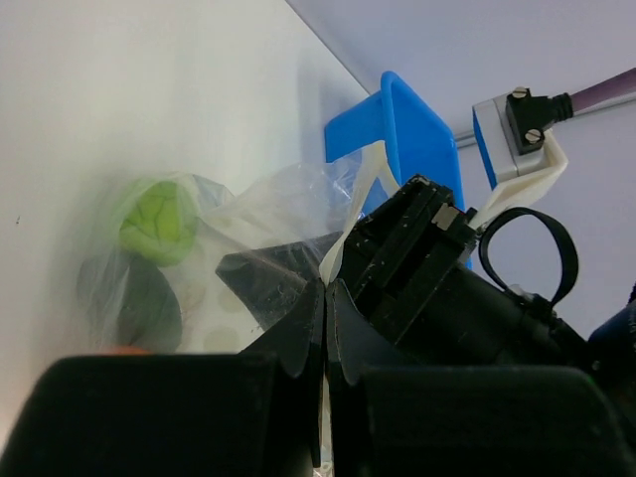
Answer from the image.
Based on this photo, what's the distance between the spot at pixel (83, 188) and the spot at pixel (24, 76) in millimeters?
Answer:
87
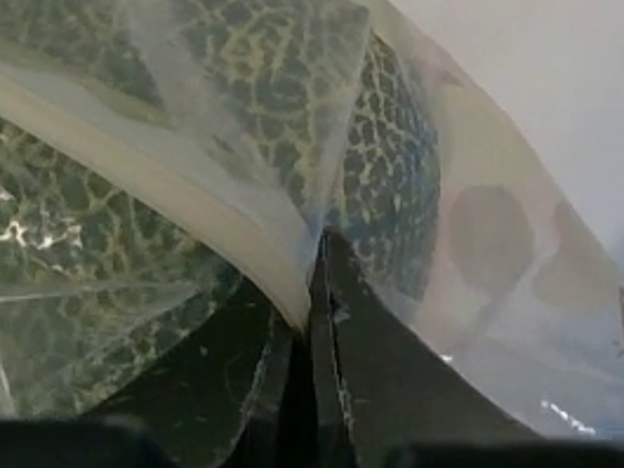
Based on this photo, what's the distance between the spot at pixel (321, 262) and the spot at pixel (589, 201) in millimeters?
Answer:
421
